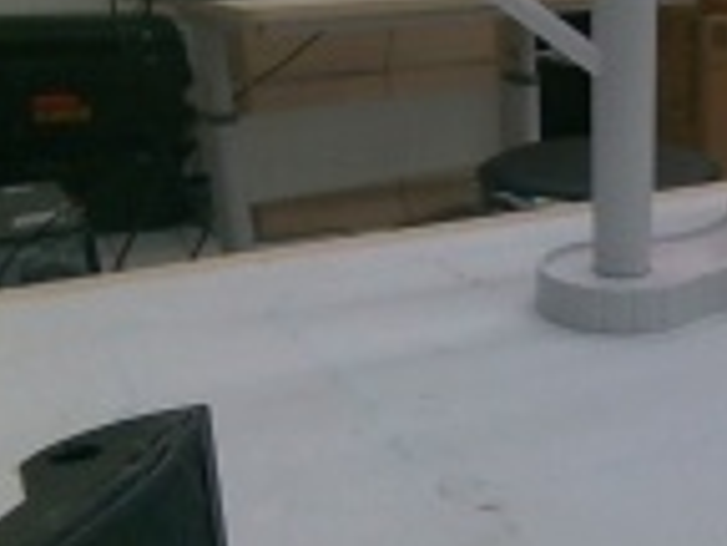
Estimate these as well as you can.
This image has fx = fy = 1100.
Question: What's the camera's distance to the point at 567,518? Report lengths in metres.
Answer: 0.243 m.

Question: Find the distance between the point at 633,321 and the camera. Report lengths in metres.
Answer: 0.351 m.

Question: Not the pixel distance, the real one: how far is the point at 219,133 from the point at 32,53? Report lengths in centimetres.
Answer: 71.9 cm.

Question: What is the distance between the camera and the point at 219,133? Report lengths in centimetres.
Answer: 184.2 cm.

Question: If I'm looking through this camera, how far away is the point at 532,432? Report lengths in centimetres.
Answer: 28.8 cm.

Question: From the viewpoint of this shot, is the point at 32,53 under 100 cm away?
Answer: No.

